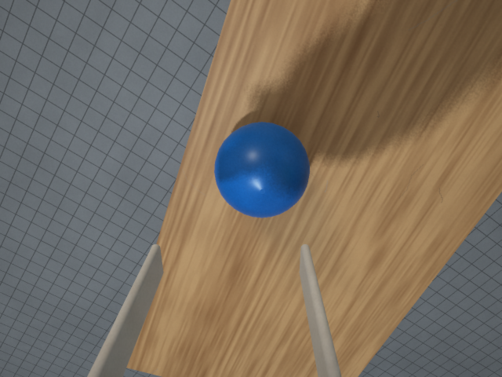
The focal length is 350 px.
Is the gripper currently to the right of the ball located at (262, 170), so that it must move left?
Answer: No
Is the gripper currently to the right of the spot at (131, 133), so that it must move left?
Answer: Yes
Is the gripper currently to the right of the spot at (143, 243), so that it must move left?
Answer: Yes
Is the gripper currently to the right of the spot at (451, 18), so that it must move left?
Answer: No
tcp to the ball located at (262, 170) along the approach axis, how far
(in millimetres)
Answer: 58
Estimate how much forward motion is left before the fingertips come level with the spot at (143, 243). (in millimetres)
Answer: 118
